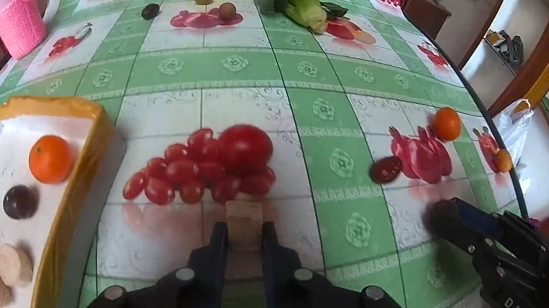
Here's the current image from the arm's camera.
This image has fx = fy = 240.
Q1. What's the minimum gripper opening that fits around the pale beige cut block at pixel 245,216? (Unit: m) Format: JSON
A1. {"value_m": 0.017}

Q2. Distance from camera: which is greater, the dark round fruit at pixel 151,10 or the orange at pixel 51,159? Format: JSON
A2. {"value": "dark round fruit"}

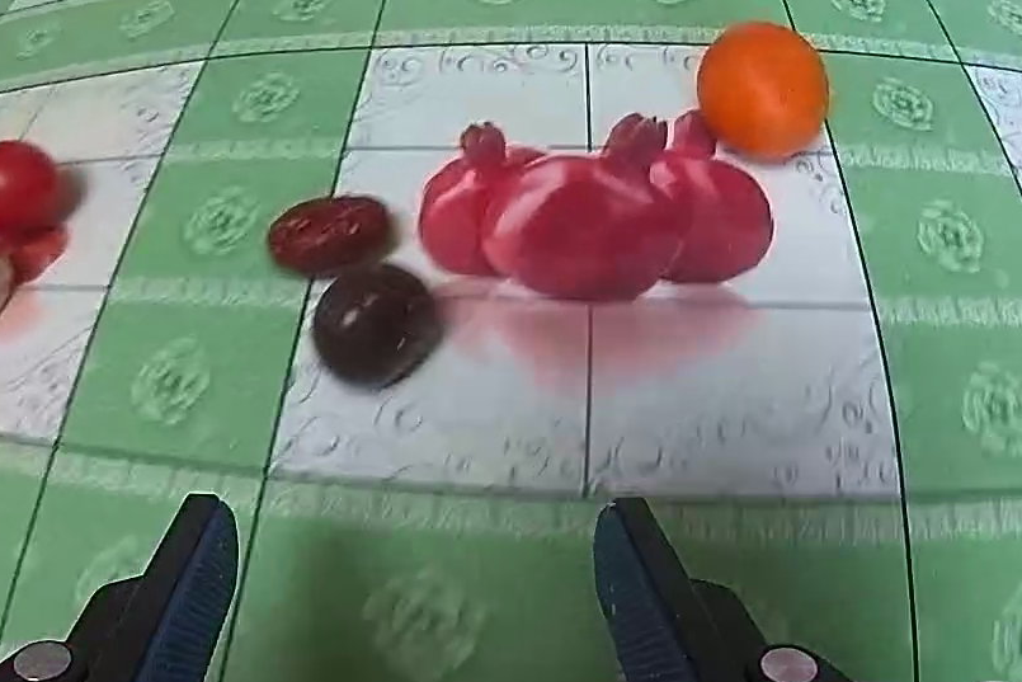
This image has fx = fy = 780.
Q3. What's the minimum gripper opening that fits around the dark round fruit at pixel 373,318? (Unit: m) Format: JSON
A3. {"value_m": 0.027}

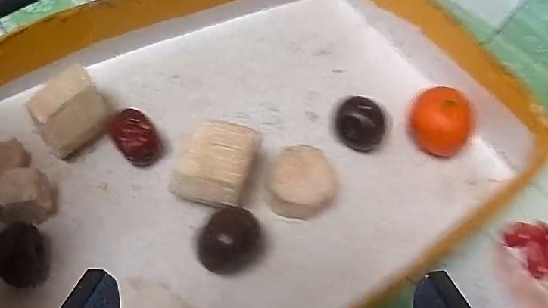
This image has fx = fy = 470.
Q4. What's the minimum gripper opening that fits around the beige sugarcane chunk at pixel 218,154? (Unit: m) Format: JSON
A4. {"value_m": 0.028}

